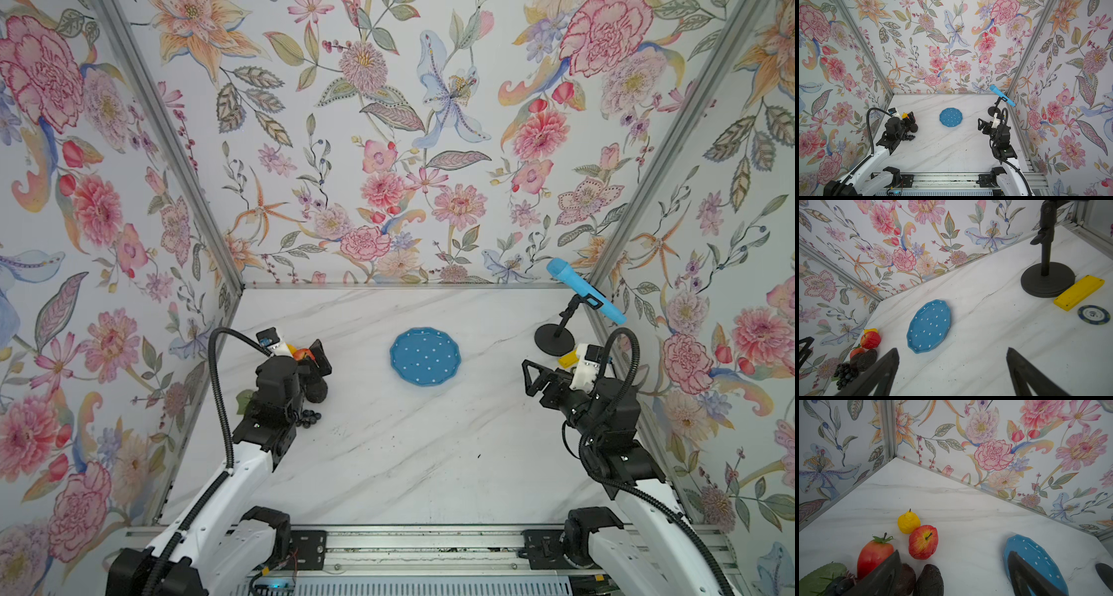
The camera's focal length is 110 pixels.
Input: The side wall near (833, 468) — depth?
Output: approx. 31.1 cm
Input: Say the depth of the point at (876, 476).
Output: approx. 38.7 cm
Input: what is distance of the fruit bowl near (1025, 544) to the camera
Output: approx. 38.1 cm
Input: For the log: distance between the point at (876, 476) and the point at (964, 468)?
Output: approx. 35.2 cm
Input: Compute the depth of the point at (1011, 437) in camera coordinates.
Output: approx. 41.2 cm
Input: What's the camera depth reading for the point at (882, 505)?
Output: approx. 32.5 cm
